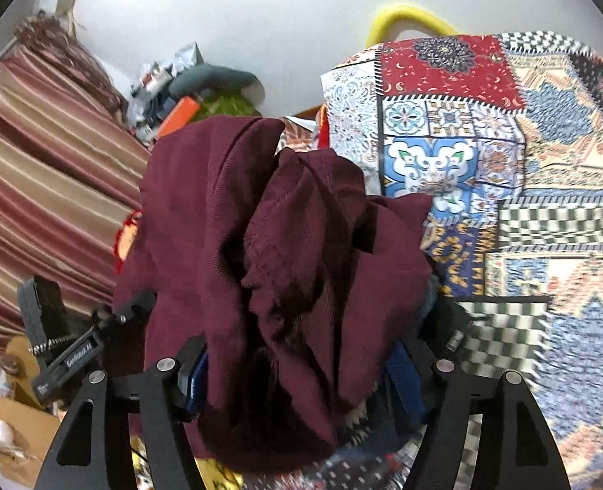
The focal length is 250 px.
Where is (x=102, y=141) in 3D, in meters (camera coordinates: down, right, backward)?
(-0.634, -1.198, -1.094)

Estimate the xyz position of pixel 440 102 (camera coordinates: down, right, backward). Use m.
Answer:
(-0.199, 0.192, -0.274)

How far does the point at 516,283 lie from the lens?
6.98 inches

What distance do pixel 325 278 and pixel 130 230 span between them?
100.4 centimetres

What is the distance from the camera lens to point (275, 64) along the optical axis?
1084mm

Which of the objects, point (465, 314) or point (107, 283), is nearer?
point (465, 314)

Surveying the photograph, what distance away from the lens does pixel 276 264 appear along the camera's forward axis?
0.280 feet

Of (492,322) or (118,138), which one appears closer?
(492,322)

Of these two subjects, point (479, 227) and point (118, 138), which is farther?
point (118, 138)

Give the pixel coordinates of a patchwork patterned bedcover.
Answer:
(516,176)

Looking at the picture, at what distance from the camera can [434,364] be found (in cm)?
7.2

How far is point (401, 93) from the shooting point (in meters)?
0.296

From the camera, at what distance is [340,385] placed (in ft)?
0.278

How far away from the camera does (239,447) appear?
3.03 inches

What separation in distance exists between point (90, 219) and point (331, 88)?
1484 mm

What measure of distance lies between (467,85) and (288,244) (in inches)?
15.20

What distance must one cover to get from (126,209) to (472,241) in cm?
163.9

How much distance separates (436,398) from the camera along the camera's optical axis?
0.061m
